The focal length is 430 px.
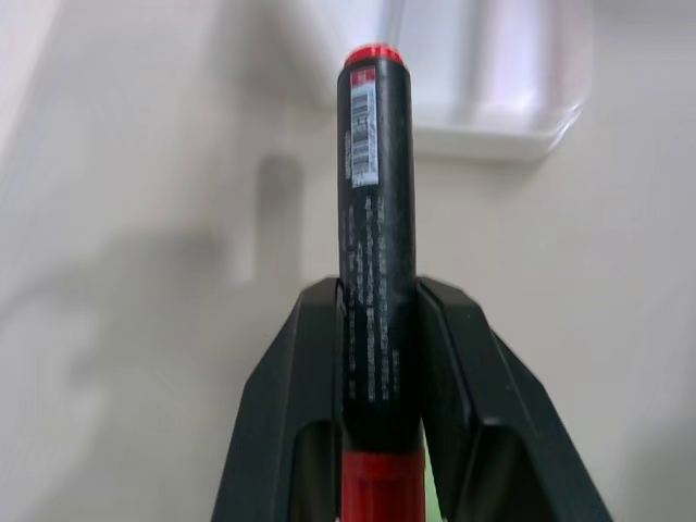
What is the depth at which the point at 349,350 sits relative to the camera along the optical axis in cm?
8.6

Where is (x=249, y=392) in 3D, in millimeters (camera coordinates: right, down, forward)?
(-15, 20, 65)

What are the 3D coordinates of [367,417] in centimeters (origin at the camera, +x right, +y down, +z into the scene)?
(0.4, 3.0, 8.3)

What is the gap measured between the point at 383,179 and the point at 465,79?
0.463 feet

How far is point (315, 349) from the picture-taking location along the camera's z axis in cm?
6.8

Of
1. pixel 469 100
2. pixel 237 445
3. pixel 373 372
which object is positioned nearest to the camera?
pixel 237 445

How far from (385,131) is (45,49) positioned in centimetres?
30.5

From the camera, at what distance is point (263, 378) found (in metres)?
0.066

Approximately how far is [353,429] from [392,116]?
0.221 feet

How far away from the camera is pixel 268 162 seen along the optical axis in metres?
0.216

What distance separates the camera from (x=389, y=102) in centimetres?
9.7

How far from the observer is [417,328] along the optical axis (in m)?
0.088

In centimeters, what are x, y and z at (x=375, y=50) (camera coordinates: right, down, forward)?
(0.6, -4.9, 9.9)

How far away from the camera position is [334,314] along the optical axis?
0.245 feet

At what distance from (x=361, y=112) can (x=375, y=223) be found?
0.026m

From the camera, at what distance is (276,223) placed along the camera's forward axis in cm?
20.4

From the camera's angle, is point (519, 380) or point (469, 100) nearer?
point (519, 380)

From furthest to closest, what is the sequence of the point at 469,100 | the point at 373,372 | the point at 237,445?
the point at 469,100 → the point at 373,372 → the point at 237,445

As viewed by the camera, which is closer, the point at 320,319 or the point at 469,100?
the point at 320,319

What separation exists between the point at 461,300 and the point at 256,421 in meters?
0.042

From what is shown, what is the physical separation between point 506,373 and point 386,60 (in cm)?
7.3

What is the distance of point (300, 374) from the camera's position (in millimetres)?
64
